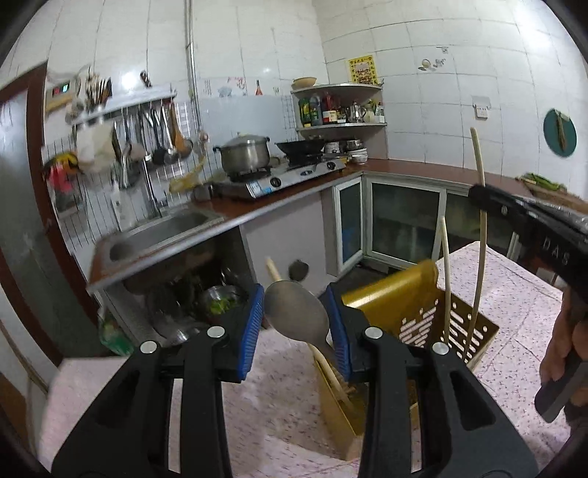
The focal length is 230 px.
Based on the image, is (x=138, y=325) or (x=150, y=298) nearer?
(x=138, y=325)

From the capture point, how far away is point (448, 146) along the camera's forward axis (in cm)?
132.0

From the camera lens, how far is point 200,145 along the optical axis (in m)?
1.147

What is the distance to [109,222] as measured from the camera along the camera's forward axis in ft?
2.956

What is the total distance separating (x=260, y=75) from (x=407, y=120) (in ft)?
3.834

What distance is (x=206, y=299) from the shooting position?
1039 mm

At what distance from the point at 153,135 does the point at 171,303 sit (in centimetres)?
88.9

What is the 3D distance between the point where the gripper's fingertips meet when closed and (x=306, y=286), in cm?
124.3

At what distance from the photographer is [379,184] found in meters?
1.330

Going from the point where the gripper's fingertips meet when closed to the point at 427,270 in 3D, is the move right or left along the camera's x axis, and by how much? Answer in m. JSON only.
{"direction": "right", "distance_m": 0.116}

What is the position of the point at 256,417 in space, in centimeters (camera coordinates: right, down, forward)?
(-4.3, 21.6, 20.0)

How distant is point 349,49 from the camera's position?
148.7cm

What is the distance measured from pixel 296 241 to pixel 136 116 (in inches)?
42.64

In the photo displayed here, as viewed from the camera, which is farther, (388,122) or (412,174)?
(388,122)

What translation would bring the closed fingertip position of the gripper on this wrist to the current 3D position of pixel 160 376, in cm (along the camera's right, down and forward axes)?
(-4.3, 1.2, -7.7)

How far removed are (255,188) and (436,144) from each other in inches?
55.89

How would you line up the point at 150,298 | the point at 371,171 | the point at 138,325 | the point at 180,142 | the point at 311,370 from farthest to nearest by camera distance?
the point at 371,171 > the point at 150,298 > the point at 180,142 > the point at 138,325 > the point at 311,370

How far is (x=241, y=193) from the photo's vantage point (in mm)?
968

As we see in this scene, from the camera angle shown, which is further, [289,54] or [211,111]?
[289,54]

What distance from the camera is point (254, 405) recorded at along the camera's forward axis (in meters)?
0.217

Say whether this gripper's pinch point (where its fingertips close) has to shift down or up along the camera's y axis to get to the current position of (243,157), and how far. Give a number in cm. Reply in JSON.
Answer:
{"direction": "up", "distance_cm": 39.0}

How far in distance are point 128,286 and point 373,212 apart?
143.1cm

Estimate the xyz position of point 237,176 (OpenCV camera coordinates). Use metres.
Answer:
(-0.271, -0.281, 1.063)

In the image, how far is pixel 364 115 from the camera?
1.526m

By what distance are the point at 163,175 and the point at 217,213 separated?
0.462 m

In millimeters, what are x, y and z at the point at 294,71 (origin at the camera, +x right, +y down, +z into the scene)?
(12, -1331, 1509)

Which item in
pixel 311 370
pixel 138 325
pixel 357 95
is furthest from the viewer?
pixel 357 95
